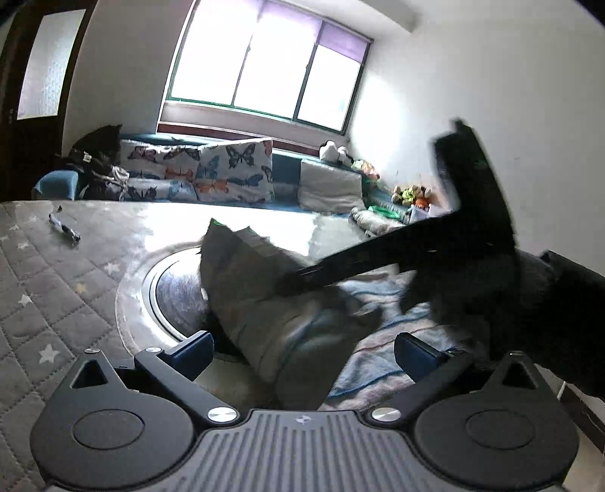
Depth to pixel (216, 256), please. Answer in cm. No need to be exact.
28 centimeters
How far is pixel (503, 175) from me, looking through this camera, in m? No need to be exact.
1.57 meters
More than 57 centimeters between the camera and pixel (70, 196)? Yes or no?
Yes
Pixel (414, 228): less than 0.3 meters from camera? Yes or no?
Yes
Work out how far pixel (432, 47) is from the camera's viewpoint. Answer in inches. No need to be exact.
75 inches
